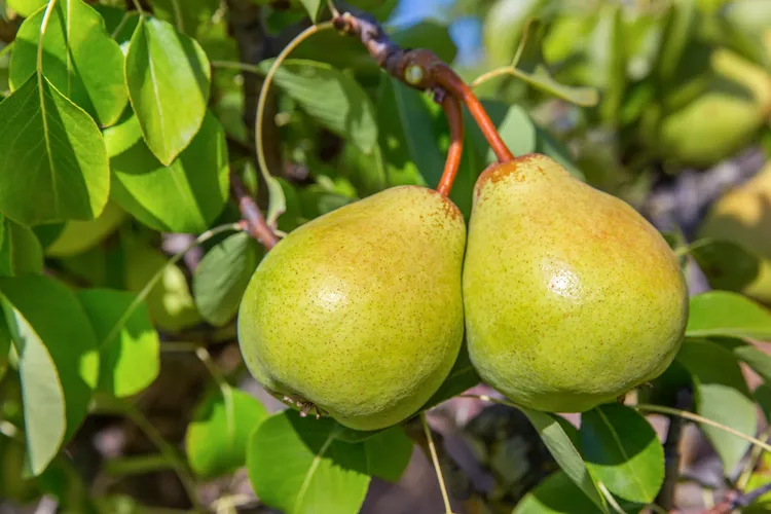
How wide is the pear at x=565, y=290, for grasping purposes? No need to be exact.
approx. 7 cm
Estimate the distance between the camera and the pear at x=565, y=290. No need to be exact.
approx. 32 cm
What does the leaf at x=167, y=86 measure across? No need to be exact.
approx. 3 cm
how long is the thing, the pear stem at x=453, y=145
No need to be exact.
approx. 3 cm
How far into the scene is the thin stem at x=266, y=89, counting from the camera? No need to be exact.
approx. 40 cm
